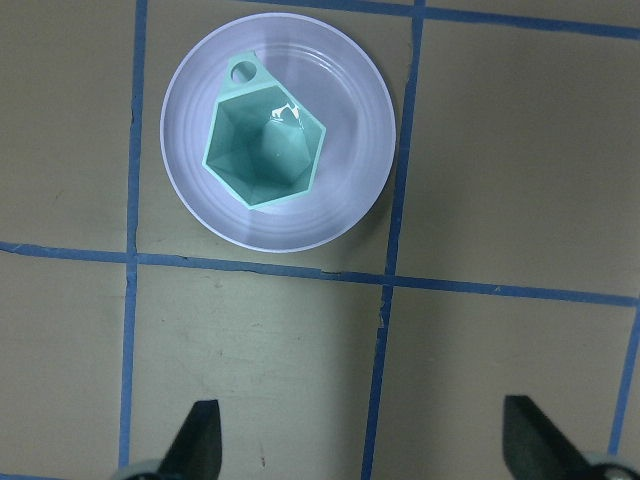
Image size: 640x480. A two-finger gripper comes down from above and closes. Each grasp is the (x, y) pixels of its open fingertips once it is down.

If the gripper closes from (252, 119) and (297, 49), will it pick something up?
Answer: No

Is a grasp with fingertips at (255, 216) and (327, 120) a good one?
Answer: Yes

